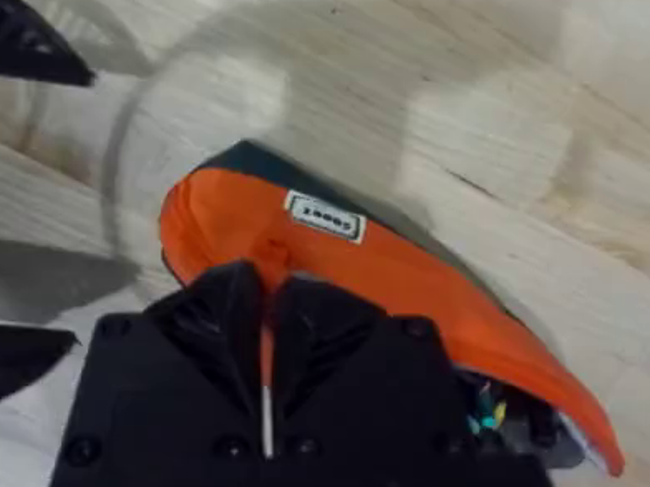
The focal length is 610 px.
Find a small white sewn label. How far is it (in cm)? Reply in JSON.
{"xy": [314, 212], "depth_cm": 26.7}
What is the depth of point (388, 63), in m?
0.291
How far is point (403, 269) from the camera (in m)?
0.252
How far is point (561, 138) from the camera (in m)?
0.298
